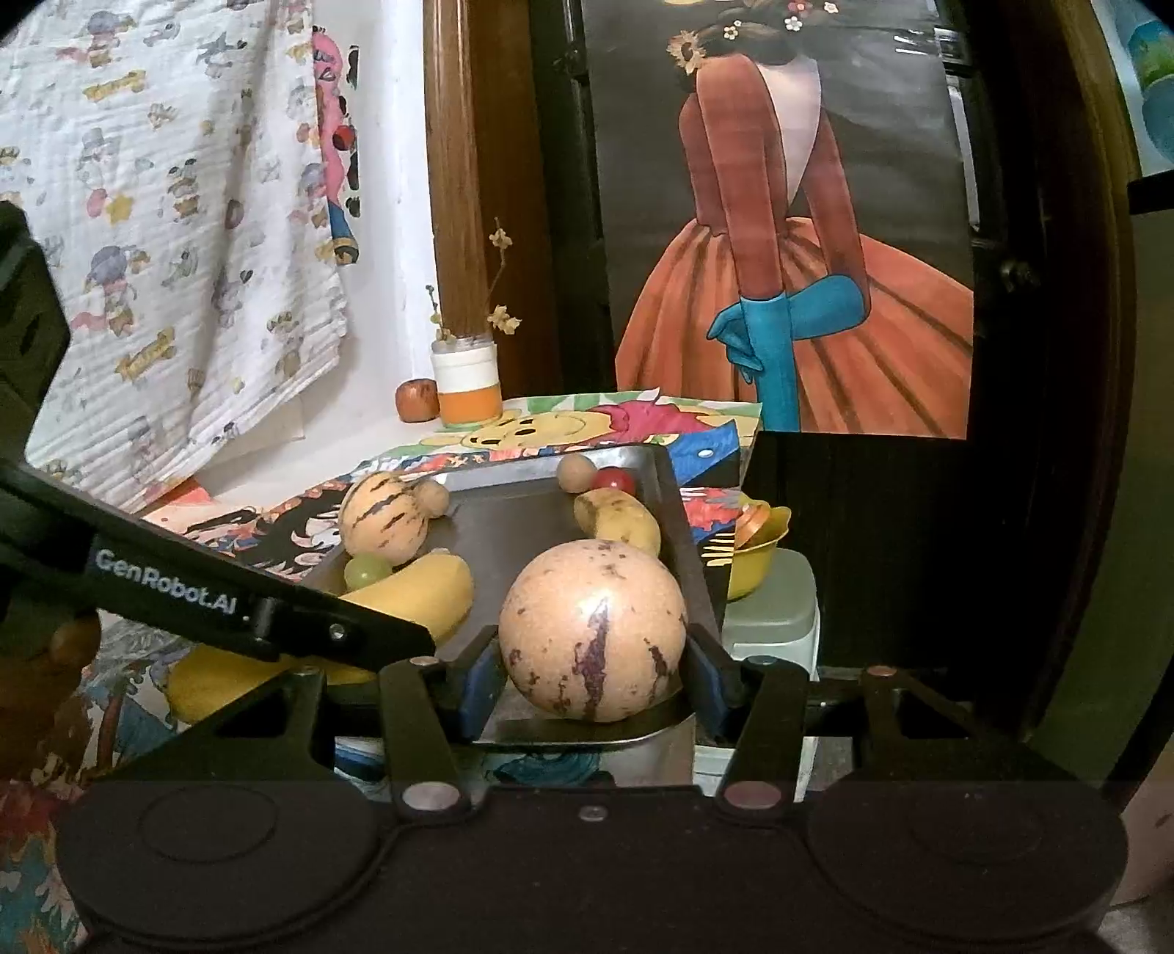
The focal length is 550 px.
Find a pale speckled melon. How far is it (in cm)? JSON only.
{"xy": [593, 630], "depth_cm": 11.7}
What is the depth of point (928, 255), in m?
0.665
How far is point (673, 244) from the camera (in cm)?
80.3
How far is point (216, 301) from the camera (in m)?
0.438
